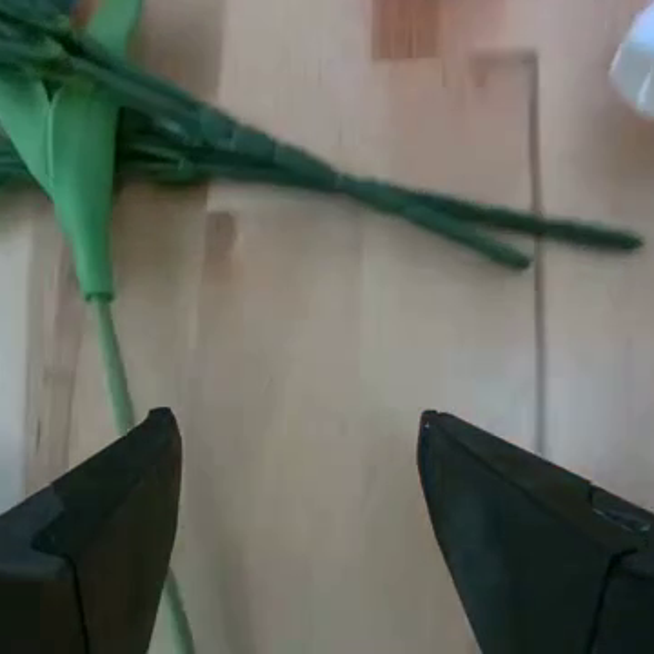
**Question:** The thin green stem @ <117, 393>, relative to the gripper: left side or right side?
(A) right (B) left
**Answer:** B

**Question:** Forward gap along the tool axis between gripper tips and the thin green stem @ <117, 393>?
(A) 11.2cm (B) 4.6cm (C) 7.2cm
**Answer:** B

